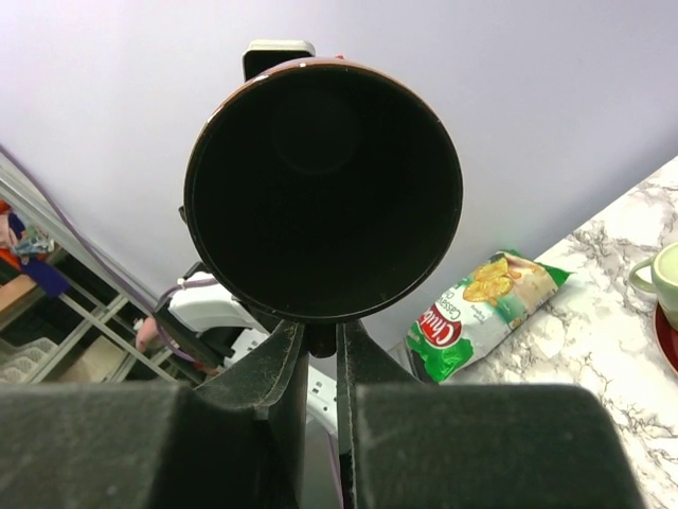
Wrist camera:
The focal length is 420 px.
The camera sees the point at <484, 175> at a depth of 75 centimeters.
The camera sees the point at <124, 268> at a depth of 78 centimeters.
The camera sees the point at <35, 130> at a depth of 68 centimeters.
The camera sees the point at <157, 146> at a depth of 70 centimeters.
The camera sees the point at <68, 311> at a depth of 239 centimeters.
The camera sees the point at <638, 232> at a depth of 65 centimeters.
